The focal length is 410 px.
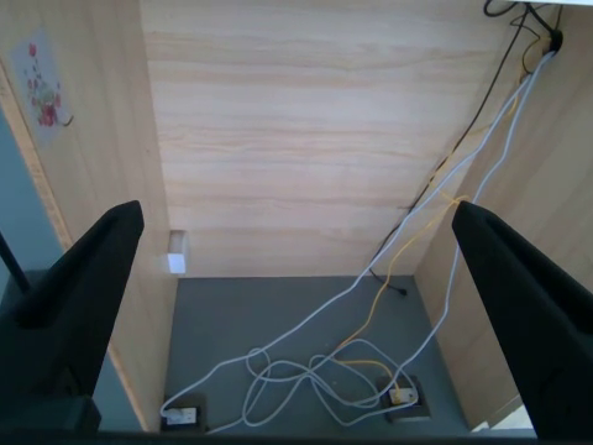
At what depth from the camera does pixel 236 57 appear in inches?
30.57

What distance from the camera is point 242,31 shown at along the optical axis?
2.456 ft

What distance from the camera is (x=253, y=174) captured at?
0.97 m

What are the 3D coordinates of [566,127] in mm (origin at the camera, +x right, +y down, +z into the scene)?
(487, -171, 795)

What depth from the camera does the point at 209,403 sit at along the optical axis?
0.99 m

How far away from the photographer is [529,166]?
0.88 metres

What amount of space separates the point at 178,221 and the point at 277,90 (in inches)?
16.65

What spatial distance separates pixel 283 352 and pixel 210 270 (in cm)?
31.1

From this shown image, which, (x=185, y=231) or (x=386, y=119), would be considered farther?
(x=185, y=231)

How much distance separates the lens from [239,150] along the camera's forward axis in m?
0.92

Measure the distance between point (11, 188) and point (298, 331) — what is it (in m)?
1.12

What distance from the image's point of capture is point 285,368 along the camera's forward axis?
1.07 meters

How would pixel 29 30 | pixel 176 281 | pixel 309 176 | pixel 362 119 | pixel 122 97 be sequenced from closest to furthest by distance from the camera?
pixel 29 30, pixel 122 97, pixel 362 119, pixel 309 176, pixel 176 281

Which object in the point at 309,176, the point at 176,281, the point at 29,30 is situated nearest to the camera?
the point at 29,30

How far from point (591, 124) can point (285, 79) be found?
0.54 meters

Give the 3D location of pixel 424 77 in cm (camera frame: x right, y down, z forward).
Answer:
(25.5, -29.0, 86.3)

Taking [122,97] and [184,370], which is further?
[184,370]

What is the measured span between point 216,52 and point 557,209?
2.276ft

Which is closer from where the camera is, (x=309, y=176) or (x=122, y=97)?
(x=122, y=97)

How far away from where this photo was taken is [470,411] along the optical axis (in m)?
1.05

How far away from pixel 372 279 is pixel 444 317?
0.748 feet

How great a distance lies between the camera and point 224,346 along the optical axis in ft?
3.56

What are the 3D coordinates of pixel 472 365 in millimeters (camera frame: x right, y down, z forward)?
(427, 349, 1044)
